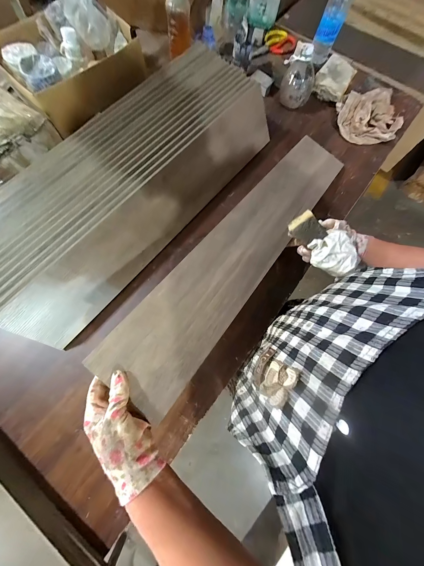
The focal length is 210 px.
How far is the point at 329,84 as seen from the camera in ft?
1.93

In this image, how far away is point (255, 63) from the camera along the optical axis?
66.7cm

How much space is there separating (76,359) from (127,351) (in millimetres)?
224

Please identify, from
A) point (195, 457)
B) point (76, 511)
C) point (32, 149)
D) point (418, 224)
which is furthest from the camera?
point (418, 224)

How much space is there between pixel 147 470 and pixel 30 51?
0.84 meters

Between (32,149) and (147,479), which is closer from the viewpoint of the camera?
(147,479)

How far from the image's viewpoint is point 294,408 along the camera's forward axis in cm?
20.3

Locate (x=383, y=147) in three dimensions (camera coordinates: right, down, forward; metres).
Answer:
(0.489, -0.386, 0.602)

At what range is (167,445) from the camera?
1.335 feet

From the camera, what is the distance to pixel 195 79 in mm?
525

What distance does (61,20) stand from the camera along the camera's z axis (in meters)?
0.52

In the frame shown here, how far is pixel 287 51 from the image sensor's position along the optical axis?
0.69 meters

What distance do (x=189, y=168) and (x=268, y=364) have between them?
0.44 metres

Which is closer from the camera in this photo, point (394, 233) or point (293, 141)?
point (293, 141)

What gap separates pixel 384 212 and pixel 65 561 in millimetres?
2050

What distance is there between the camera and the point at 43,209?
0.40 metres

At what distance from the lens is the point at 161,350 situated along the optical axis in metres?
0.33

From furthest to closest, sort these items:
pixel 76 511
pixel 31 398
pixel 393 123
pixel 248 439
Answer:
pixel 393 123, pixel 31 398, pixel 76 511, pixel 248 439

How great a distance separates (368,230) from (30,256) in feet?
6.27

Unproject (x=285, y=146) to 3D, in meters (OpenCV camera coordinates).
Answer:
(0.215, -0.399, 0.615)

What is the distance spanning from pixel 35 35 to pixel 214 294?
813 millimetres

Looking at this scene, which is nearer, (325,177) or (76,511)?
(76,511)

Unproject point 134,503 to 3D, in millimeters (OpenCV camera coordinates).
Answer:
(-83, 238, 229)
